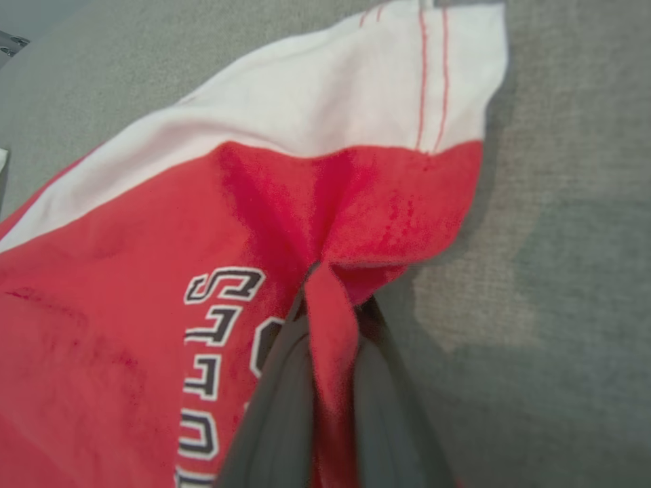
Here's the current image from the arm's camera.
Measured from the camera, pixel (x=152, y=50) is 6 in away.
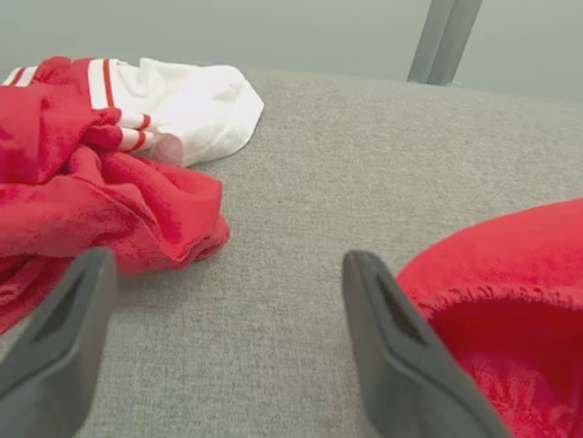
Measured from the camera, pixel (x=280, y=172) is 12 in away.
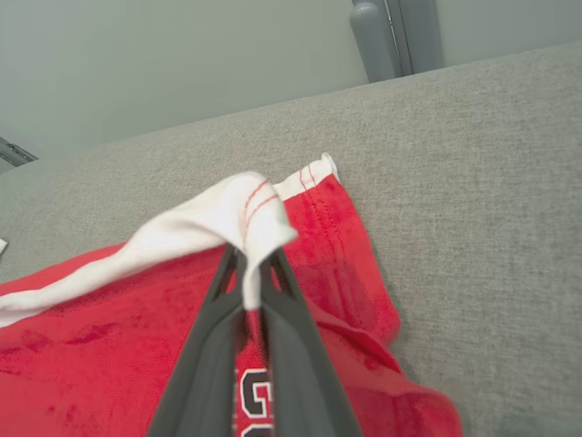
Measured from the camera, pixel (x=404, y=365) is 5 in away.
